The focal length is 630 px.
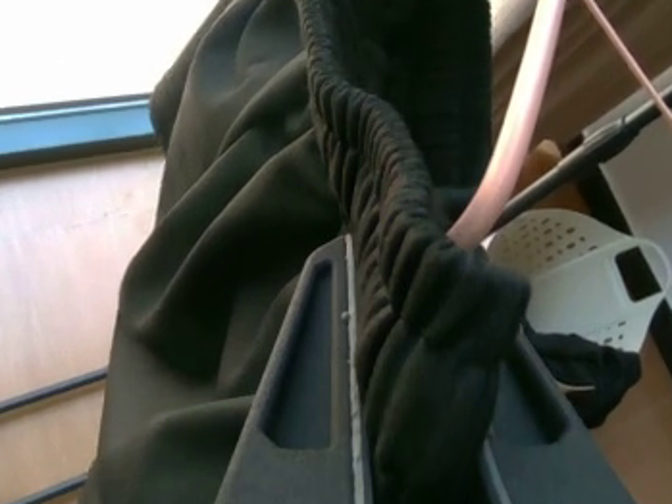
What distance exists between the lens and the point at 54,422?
1.119m

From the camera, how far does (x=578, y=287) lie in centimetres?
143.0

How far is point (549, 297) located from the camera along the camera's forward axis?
1.482 metres

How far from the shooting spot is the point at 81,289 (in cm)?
123.2

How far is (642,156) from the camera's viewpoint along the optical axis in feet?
5.661

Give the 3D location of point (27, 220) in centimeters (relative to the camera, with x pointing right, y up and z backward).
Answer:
(-61.1, 6.2, -125.2)

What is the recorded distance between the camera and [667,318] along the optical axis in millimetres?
1702

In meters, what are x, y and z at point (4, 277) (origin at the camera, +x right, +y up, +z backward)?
(-0.628, -0.050, -1.190)

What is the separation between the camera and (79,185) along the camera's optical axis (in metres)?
1.322

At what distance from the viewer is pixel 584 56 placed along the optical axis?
45.26 inches

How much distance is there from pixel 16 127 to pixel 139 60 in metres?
0.292

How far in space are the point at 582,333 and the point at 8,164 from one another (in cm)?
128.2

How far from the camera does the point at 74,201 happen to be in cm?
130.3

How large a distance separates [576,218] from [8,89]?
3.915 feet

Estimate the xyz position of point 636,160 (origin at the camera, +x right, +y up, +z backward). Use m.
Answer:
(0.837, 0.254, -1.742)

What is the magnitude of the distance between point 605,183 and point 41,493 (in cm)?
161.2

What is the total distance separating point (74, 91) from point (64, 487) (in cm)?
79.9

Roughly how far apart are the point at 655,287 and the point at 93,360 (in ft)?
3.815
